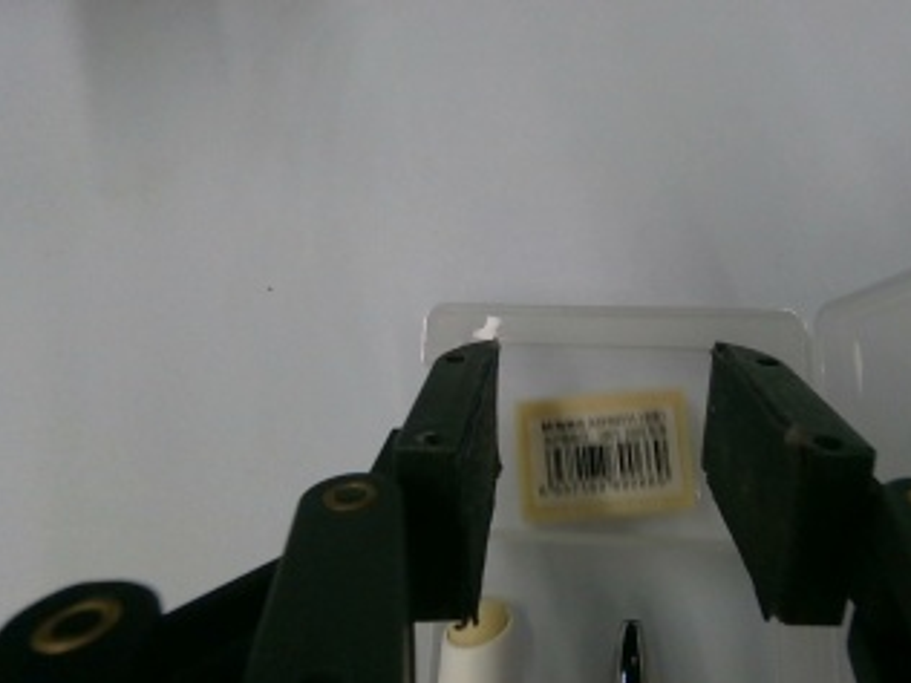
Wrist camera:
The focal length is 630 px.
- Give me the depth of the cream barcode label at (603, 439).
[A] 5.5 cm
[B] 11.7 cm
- [B]
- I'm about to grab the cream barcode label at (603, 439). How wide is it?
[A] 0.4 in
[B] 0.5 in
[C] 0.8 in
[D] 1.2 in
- [D]
